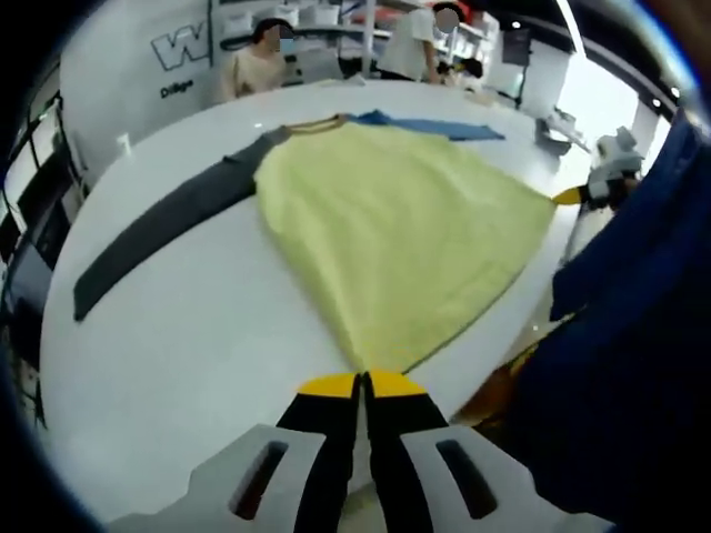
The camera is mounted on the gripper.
Q1. What distance is the spot at (182, 370) from the camera at?
A1. About 122 millimetres.

Q2. please estimate depth for the spot at (439, 319)
A2. About 158 millimetres.

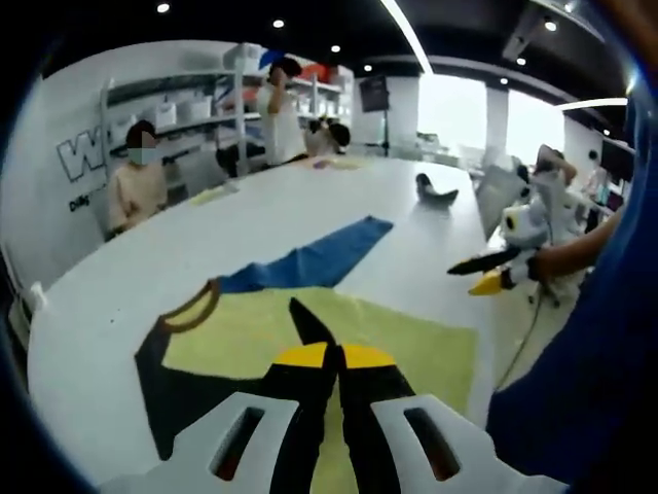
Q3. What distance is the spot at (460, 268) from the camera at?
A3. About 348 millimetres.

Q4. please estimate depth for the spot at (368, 316)
A4. About 310 millimetres.

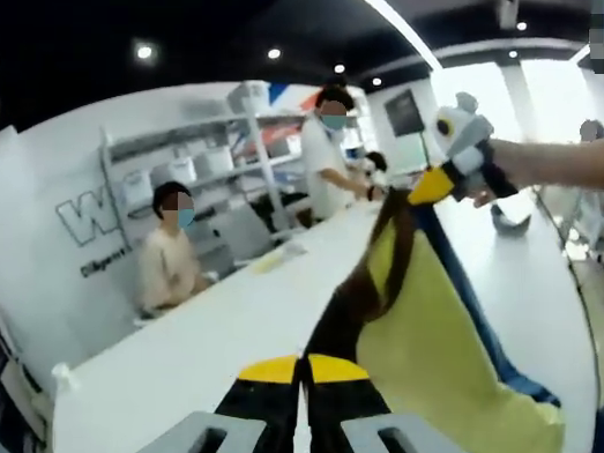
Q5. What distance is the spot at (240, 246) from the camera at?
A5. About 1744 millimetres.

Q6. please estimate depth for the spot at (269, 220)
A6. About 2644 millimetres.

